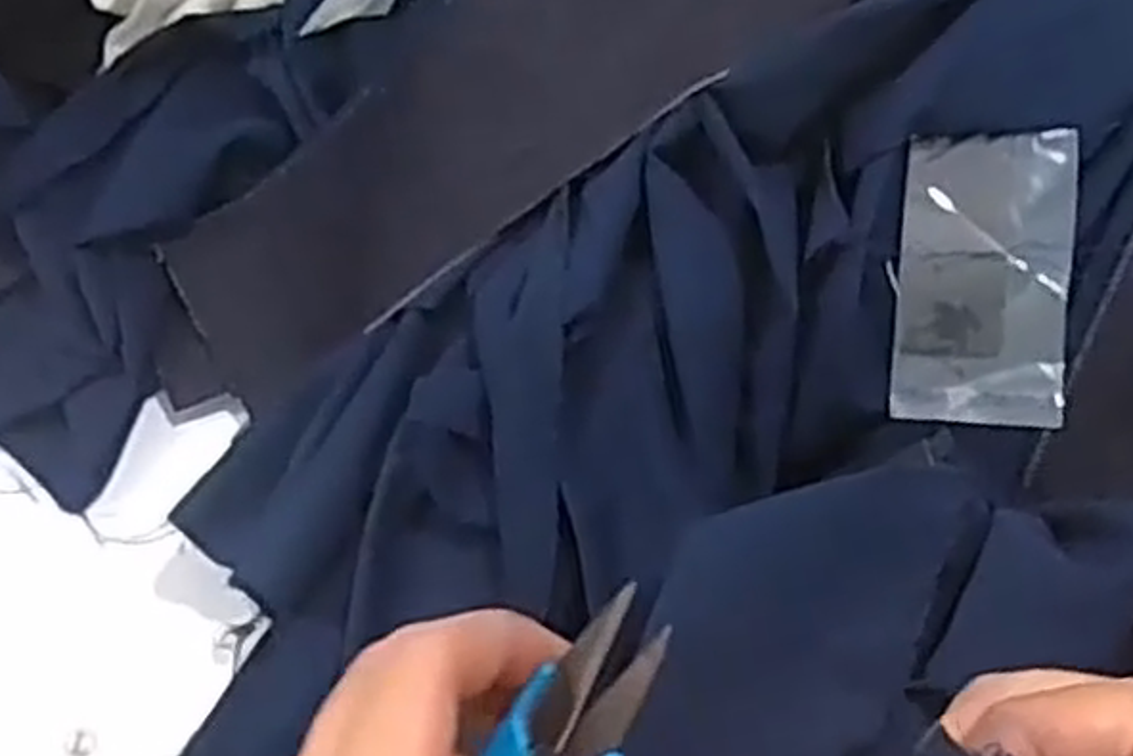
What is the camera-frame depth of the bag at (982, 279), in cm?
40.9
